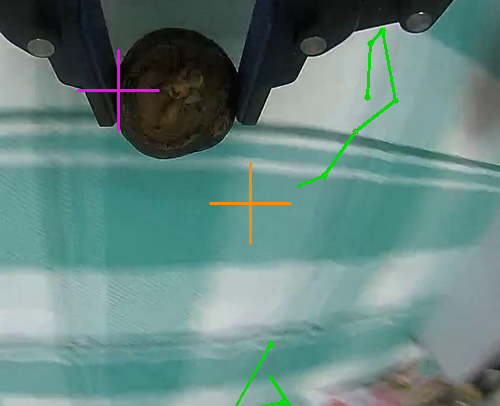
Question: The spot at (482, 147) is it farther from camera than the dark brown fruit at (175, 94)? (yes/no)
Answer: Yes

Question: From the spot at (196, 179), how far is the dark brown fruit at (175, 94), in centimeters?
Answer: 9.2 cm

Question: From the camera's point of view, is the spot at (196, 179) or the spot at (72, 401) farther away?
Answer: The spot at (72, 401)

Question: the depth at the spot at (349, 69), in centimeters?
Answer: 18.9 cm

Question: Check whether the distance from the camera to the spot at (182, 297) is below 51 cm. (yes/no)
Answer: Yes

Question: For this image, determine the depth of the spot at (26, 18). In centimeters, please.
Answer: 5.7 cm

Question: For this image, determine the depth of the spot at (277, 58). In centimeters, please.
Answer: 8.4 cm

